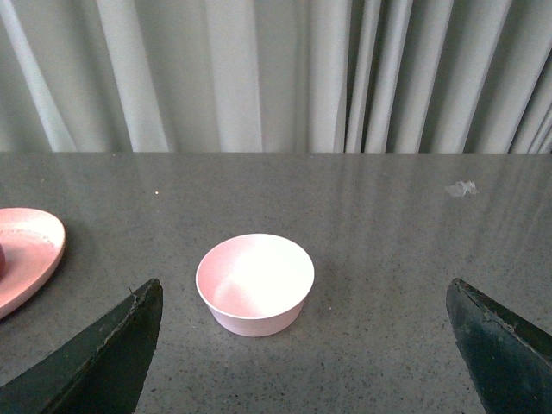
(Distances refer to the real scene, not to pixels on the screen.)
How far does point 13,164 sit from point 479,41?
2.836ft

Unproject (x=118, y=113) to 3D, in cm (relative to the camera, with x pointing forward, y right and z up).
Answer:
(69.1, -31.9, 19.8)

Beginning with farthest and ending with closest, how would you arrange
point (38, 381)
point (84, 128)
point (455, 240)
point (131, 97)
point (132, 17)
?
1. point (84, 128)
2. point (131, 97)
3. point (132, 17)
4. point (455, 240)
5. point (38, 381)

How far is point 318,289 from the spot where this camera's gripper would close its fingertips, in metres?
0.299

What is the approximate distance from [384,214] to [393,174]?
137 millimetres

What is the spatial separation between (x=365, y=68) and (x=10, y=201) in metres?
0.621

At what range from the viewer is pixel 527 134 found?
0.652 meters

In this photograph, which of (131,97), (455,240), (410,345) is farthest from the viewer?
(131,97)

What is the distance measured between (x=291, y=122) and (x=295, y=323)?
43.6 centimetres

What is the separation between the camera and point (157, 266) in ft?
1.368

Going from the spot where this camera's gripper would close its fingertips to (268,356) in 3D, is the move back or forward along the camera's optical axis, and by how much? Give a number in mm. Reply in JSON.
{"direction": "forward", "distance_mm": 218}

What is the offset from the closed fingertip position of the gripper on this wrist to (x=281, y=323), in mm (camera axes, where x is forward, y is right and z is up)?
(227, -3, -84)

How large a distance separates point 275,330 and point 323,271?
10.7 centimetres

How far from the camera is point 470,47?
56.7 cm

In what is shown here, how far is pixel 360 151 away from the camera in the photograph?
697 mm

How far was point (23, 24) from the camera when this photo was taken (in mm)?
559

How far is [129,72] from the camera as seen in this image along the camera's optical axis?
607 millimetres

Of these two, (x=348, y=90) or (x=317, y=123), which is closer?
(x=348, y=90)

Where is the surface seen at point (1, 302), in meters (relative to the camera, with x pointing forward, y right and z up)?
(0.337, -0.273, -0.090)

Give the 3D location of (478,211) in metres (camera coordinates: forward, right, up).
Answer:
(0.519, 0.307, -0.001)

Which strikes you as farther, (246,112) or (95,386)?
(246,112)

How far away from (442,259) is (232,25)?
48.2 cm

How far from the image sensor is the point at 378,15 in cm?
53.8

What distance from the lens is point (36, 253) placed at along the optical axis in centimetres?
43.1

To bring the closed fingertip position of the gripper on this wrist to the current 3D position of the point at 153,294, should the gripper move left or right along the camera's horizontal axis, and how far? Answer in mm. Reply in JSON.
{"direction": "left", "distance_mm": 41}

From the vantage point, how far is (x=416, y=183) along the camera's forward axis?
0.594 metres

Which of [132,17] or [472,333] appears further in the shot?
[132,17]
